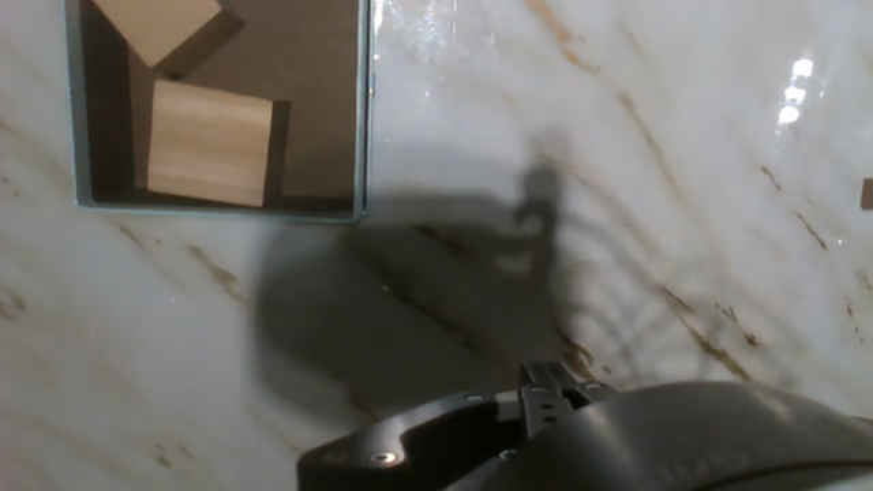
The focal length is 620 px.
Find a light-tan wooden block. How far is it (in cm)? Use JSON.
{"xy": [220, 130], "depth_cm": 32.6}
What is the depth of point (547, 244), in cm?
42.4
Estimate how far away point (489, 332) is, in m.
0.435
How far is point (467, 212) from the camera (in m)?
0.414
